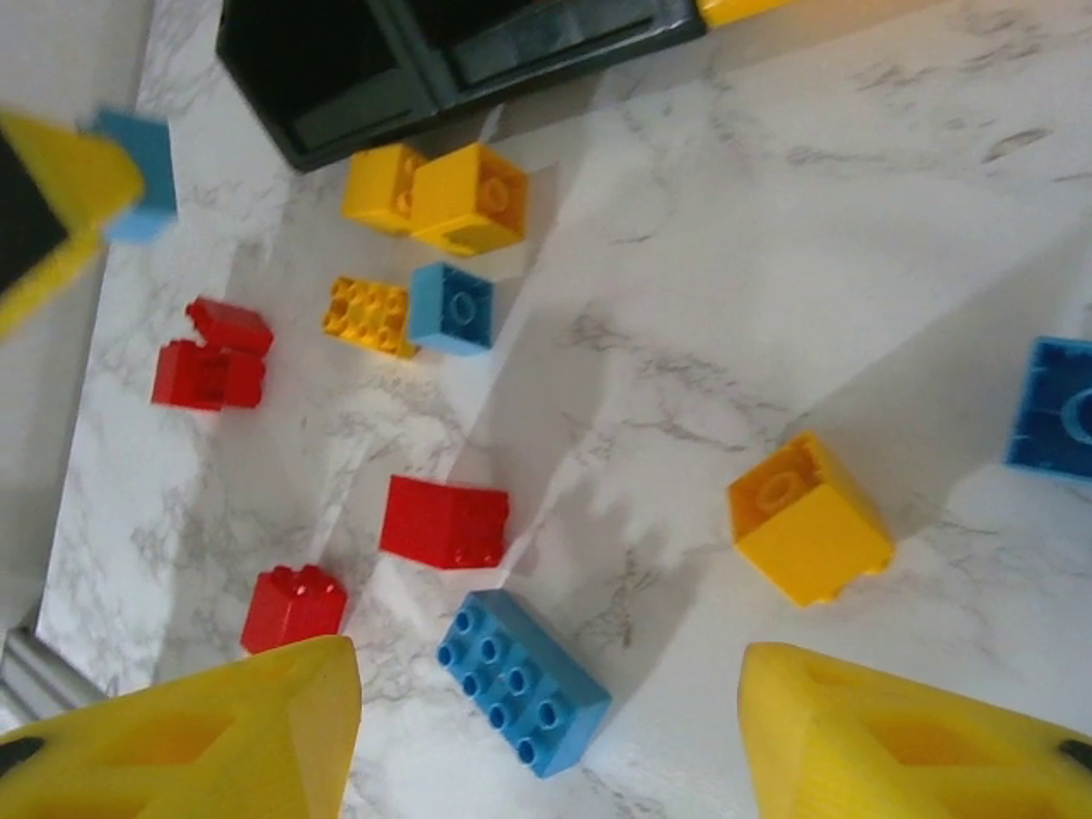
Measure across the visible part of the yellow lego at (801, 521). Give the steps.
True span ≈ 4.0 cm
Opposite edges: (760, 465), (846, 582)
Apparent span = √((846 − 760)² + (582 − 465)²) = 145 px
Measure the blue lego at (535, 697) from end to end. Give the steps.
True span ≈ 6.4 cm
Opposite edges: (456, 618), (584, 746)
Apparent span = √((584 − 456)² + (746 − 618)²) = 181 px
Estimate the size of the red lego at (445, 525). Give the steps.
True span ≈ 4.8 cm
Opposite edges: (385, 517), (503, 534)
Apparent span = √((503 − 385)² + (534 − 517)²) = 119 px
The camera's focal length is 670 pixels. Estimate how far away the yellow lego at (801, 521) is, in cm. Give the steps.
Distance from the camera = focal length × true span / apparent span = 670 × 4.0 / 145 = 18.5 cm
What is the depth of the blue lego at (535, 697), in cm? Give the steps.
Distance from the camera = focal length × true span / apparent span = 670 × 6.4 / 181 = 23.7 cm
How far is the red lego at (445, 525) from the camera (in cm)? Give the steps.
Distance from the camera = focal length × true span / apparent span = 670 × 4.8 / 119 = 27.0 cm
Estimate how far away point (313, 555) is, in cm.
35.2
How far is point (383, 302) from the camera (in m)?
0.312
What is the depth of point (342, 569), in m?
0.335
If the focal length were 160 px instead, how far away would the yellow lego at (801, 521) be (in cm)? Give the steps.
Distance from the camera = focal length × true span / apparent span = 160 × 4.0 / 145 = 4.4 cm
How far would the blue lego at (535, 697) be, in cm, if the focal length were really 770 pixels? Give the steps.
Distance from the camera = focal length × true span / apparent span = 770 × 6.4 / 181 = 27.2 cm
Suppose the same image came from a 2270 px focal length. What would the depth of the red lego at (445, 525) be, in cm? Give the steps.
Distance from the camera = focal length × true span / apparent span = 2270 × 4.8 / 119 = 91.6 cm
